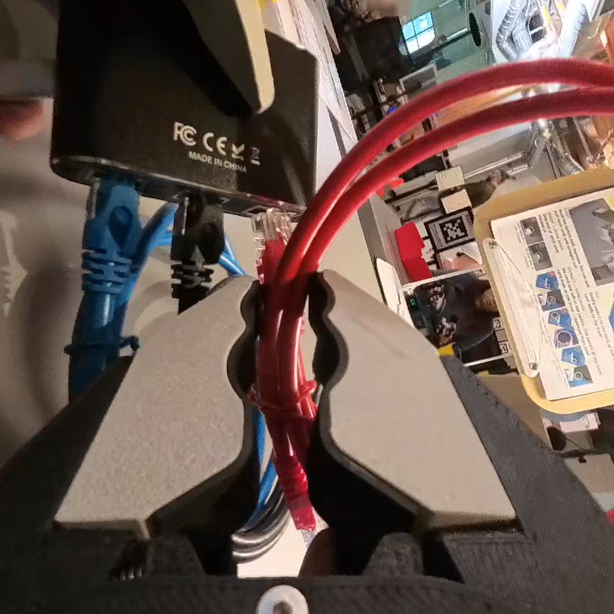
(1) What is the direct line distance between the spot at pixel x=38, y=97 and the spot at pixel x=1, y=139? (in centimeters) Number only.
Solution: 3.2
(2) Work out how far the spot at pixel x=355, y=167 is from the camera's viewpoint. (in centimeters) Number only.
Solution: 11.6
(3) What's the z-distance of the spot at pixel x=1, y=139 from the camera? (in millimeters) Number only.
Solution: 138
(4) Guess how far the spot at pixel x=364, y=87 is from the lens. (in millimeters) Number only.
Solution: 3887
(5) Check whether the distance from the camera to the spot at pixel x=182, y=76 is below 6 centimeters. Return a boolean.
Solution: false
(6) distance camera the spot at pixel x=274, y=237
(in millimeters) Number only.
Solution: 260
